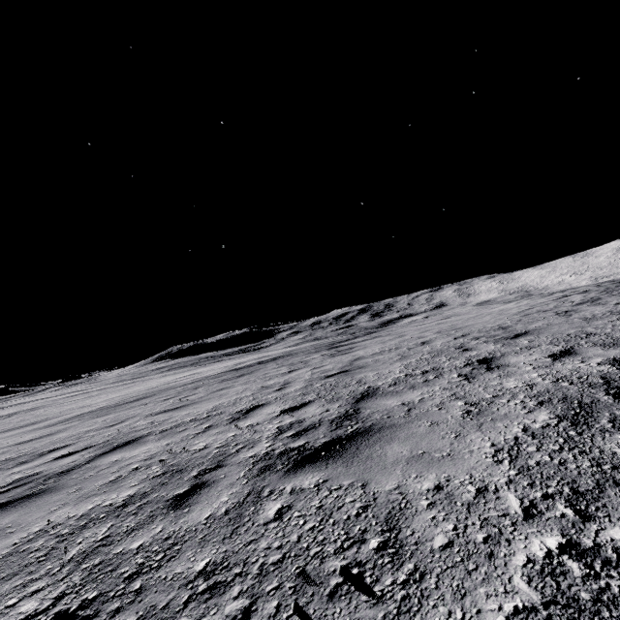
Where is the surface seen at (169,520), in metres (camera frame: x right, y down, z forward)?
(-1.15, 1.72, 2.54)

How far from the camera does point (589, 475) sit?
194 centimetres

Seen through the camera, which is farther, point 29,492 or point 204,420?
point 204,420

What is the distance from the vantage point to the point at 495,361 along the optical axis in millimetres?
5047

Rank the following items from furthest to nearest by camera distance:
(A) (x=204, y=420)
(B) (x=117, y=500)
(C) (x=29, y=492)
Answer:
1. (A) (x=204, y=420)
2. (C) (x=29, y=492)
3. (B) (x=117, y=500)

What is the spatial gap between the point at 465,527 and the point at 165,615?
1.70 meters

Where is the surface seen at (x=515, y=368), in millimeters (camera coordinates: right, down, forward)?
(2934, 835, 4418)

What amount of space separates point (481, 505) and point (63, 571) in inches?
114

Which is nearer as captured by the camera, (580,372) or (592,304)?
(580,372)

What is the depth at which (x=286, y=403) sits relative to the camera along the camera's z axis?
5.50 m

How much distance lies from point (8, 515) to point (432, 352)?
7.34 metres

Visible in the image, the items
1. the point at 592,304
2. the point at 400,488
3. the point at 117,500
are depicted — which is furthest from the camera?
the point at 592,304

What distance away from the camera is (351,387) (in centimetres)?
561

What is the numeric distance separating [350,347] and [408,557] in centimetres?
1193

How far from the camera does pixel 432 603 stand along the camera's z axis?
1.39 metres

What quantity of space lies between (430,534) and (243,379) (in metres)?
9.46

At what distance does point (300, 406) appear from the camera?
507 cm

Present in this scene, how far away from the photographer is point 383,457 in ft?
8.98

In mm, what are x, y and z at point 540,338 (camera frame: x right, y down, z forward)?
(4462, 554, 6012)

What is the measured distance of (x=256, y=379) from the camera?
9844 mm

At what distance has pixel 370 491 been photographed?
2297mm

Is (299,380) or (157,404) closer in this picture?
(299,380)

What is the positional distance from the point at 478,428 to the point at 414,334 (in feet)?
32.4
